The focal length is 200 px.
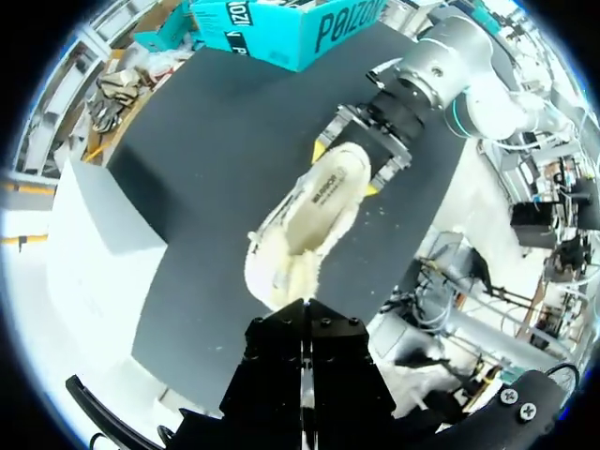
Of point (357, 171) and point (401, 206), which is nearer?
point (357, 171)

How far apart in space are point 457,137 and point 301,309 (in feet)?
1.74

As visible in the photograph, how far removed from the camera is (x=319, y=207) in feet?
0.95

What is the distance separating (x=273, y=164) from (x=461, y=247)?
1.03 metres

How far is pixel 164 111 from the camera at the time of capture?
27.9 centimetres

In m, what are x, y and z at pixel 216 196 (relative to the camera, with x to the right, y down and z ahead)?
(-0.145, -0.055, 0.297)

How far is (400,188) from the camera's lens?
0.33 m

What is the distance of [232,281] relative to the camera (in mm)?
301

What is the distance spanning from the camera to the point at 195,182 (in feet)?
0.96

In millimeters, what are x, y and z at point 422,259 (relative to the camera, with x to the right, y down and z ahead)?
(680, 168, 1001)

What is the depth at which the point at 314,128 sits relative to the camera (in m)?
0.31

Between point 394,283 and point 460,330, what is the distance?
731 mm

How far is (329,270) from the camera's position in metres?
0.32

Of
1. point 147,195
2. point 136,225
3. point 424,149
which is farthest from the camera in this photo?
point 424,149

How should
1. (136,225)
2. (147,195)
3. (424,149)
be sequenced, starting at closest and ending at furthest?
(136,225) < (147,195) < (424,149)

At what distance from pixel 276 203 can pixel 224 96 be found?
0.24 metres

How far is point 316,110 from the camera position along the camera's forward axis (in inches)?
12.10

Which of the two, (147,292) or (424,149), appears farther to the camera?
(424,149)

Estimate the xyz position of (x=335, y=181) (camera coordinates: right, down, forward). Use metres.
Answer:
(0.045, -0.074, 0.292)

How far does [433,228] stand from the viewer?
1112 millimetres

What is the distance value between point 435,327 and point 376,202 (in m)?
0.90

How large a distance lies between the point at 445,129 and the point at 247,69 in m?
0.46
